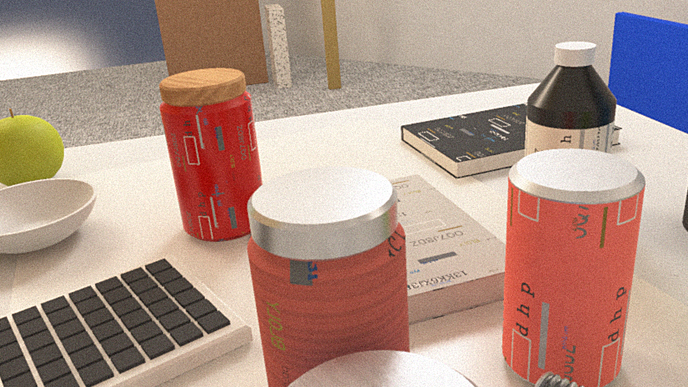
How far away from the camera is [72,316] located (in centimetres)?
42.4

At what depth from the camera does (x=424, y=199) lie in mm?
540

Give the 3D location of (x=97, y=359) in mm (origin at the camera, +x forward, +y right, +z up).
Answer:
(380, -148, -100)

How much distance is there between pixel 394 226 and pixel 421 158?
46.1 centimetres

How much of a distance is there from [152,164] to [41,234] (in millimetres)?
225

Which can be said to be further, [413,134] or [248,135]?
[413,134]

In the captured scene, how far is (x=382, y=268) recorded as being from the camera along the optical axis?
230 mm

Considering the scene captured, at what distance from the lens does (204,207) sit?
0.526 m

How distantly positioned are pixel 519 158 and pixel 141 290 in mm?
396

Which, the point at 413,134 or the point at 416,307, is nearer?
the point at 416,307

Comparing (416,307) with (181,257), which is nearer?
(416,307)

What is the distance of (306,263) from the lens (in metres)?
0.226

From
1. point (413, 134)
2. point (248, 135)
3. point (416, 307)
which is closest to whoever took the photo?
point (416, 307)

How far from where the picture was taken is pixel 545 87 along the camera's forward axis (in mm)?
504

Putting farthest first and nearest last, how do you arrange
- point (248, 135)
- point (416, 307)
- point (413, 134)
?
point (413, 134), point (248, 135), point (416, 307)

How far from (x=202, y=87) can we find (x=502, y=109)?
0.412 metres

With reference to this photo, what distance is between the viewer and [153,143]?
81.1cm

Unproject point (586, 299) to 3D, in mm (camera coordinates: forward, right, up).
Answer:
(319, 122, -53)

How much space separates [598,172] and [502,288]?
0.138m

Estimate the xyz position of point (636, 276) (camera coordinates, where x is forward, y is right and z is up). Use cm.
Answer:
(45.0, 20.8, -5.9)

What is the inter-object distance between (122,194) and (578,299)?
1.609 ft

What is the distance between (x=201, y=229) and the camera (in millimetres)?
537

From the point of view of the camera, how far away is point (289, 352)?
0.241 meters
